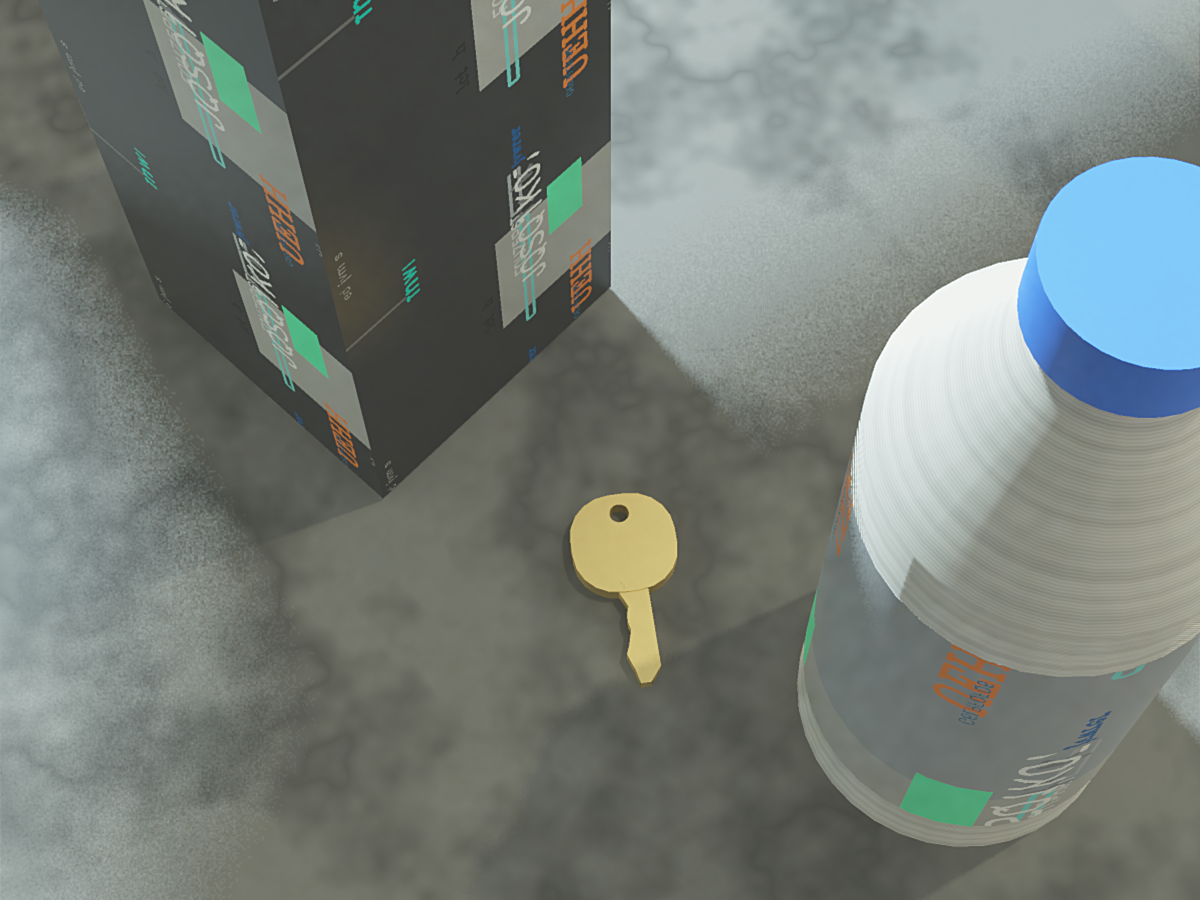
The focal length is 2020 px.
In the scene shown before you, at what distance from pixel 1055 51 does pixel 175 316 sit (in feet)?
0.68

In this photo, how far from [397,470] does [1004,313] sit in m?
0.17

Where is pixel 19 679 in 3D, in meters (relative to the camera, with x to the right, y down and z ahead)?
(-0.114, 0.045, 0.397)

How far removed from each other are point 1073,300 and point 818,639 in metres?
0.12

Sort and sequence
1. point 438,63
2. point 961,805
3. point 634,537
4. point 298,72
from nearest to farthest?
point 298,72 < point 438,63 < point 961,805 < point 634,537

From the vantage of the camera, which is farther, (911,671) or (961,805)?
(961,805)

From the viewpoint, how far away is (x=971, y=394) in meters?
0.27

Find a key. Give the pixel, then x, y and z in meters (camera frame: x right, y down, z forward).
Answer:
(627, 565), at (0.005, 0.023, 0.403)

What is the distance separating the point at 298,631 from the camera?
0.40 m

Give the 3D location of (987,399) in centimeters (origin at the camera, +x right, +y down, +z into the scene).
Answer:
(5.1, -0.7, 26.8)

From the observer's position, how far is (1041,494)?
0.27 metres

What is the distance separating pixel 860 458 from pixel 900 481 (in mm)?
13

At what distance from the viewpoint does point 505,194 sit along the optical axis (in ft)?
1.19

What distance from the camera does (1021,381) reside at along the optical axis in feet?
0.86

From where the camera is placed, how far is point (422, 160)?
13.03 inches

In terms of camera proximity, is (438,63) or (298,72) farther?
(438,63)

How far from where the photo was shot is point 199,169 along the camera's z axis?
0.34 meters

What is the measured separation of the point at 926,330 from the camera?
288mm
